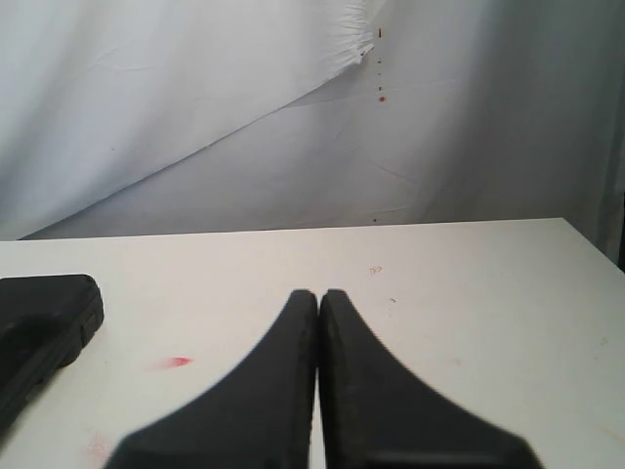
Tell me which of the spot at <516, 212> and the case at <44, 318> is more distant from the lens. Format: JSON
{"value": "spot at <516, 212>"}
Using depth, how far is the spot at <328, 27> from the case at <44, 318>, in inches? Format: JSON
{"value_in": 24.8}
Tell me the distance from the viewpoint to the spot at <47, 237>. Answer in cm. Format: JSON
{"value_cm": 98.5}
